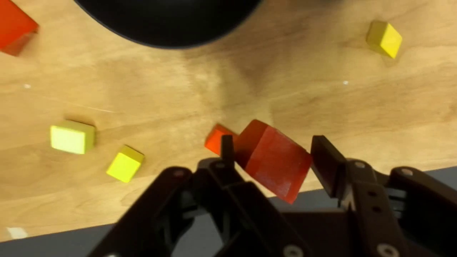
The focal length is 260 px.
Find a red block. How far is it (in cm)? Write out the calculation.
Position in the image: (278, 160)
Edges: (239, 135), (302, 181)
Apparent size = √((302 − 239)² + (181 − 135)²) = 78 px
True size ≈ 4.6 cm
Depth = focal length × true size / apparent size = 260 × 4.6 / 78 = 15.3 cm
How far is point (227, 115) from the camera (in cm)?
30.6
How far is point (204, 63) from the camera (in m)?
0.28
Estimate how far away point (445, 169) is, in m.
0.37
